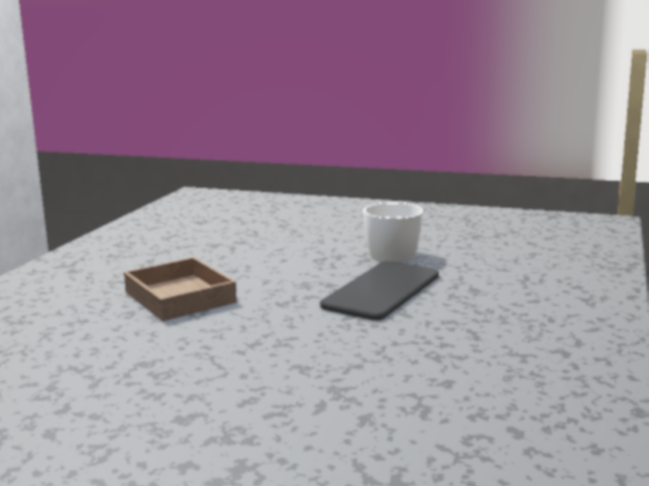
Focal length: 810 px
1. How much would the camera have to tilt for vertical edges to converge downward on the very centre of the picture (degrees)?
About 72 degrees.
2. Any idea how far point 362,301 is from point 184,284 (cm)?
About 21.1 cm.
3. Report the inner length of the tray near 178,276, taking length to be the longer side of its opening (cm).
About 9.7 cm.
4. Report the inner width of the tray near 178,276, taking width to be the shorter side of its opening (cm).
About 8.1 cm.
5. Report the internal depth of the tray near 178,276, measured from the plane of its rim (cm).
About 2.2 cm.
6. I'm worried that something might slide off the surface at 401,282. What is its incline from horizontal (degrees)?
About 0 degrees.
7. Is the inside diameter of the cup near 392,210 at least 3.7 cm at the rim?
Yes.
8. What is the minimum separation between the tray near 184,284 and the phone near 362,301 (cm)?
About 9.0 cm.
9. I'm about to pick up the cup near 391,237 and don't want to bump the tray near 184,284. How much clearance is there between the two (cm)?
About 19.8 cm.
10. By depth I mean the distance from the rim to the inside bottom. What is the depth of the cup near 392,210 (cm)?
About 5.4 cm.
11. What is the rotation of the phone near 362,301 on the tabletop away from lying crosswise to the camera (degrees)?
About 59 degrees.
